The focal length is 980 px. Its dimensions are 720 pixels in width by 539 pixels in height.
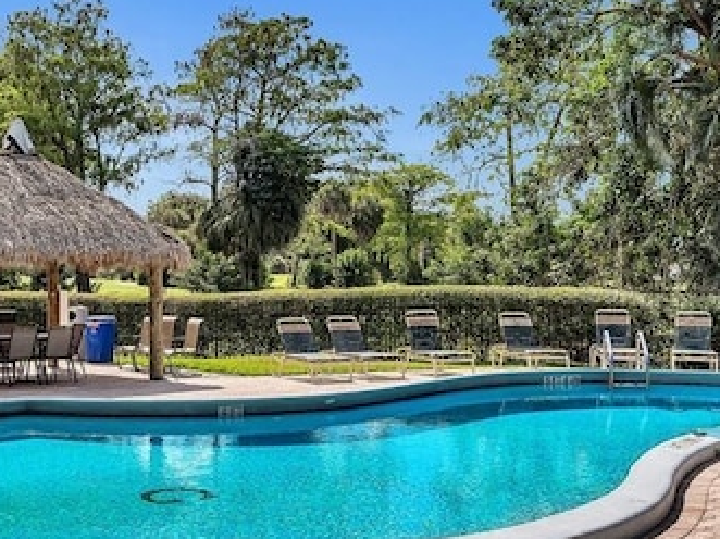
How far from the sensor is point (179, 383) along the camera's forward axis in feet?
47.5

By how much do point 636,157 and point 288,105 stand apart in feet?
56.3

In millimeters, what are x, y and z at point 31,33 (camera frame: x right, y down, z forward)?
(-10979, -7898, 32101)

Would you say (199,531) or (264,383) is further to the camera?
(264,383)

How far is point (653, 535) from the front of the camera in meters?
6.72

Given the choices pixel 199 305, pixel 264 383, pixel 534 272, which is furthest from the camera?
pixel 534 272

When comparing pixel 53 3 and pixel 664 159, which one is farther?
pixel 53 3

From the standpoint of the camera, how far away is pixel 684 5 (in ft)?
73.5

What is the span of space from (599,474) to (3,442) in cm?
645

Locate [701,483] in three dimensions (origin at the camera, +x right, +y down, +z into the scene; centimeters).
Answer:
(283, 179, 845)

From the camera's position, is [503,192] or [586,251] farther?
[503,192]

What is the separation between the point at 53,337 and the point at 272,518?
25.7 ft

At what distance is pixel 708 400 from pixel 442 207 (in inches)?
1076

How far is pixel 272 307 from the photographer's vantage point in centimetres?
2044

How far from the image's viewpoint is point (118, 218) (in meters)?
15.5

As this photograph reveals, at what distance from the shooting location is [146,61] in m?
35.0

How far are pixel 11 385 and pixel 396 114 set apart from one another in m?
26.5

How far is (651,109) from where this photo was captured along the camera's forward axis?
2104cm

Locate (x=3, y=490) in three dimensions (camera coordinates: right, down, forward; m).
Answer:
(-3.18, 1.97, 8.50)

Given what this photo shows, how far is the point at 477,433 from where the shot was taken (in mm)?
12063

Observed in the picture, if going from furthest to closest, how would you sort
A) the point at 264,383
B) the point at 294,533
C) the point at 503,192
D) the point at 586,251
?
the point at 503,192 → the point at 586,251 → the point at 264,383 → the point at 294,533

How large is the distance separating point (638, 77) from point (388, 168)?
18.0 metres

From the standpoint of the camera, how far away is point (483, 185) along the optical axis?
3940cm
